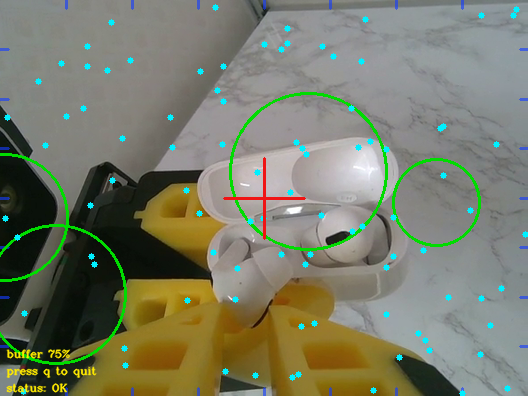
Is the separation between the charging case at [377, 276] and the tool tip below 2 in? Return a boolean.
true

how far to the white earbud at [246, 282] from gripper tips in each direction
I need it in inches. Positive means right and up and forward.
(0.0, 0.5, 0.0)

